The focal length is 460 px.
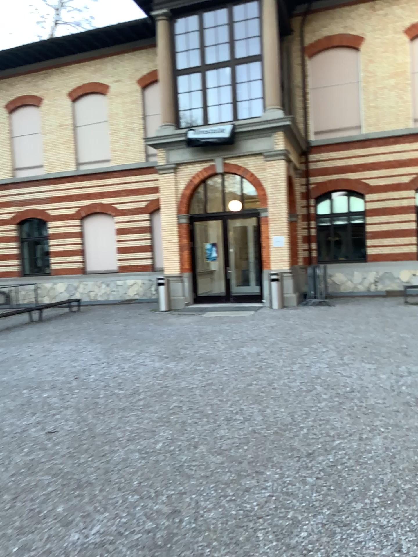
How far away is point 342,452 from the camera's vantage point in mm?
3643

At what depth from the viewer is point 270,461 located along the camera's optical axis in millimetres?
3576

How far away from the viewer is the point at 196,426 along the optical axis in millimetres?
4379

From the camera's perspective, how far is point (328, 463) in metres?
3.47

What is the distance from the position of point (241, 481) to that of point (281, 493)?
327mm

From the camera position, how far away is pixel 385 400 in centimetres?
476

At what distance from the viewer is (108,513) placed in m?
2.99

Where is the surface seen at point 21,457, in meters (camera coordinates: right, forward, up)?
(-1.59, 3.92, -1.58)

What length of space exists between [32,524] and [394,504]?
228 centimetres

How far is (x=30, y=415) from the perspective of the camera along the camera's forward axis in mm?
4871

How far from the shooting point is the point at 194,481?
3352 mm

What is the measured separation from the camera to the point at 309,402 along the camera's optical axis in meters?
4.82

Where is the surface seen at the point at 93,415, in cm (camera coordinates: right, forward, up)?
(-119, 477, -149)

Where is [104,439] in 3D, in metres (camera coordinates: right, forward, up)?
(-0.94, 4.18, -1.52)
